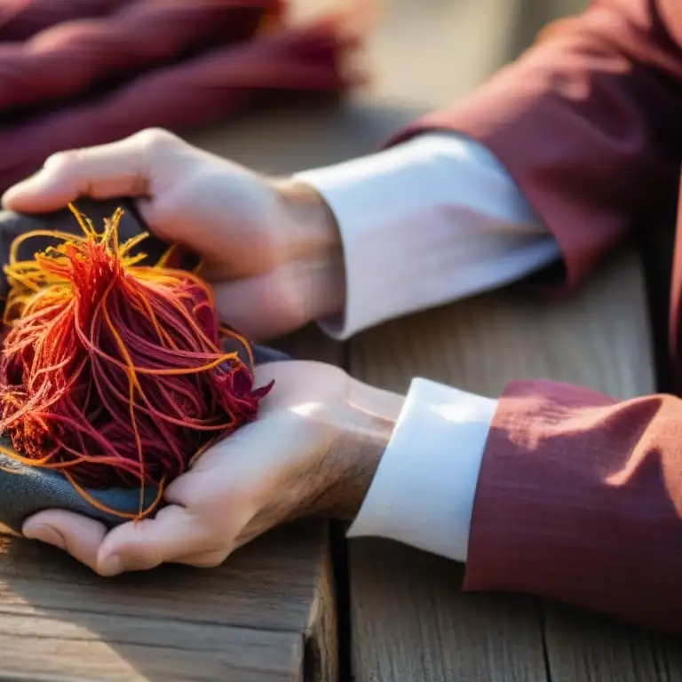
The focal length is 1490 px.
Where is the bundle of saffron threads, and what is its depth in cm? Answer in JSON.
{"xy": [108, 367], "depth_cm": 64.1}
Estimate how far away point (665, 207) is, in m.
0.831
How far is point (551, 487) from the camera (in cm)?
64.4
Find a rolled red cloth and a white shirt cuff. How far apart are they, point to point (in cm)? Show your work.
Rolled red cloth: at (20, 148), depth ≈ 83.7 cm
White shirt cuff: at (427, 227), depth ≈ 77.7 cm
Gap across the image ≈ 22.7 cm
Depth gap = 83.7 - 77.7 = 6.0 cm
Total distance = √(gap across the image² + depth gap²) = √(22.7² + 6.0²) = 23.5 cm
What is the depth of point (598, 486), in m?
0.639
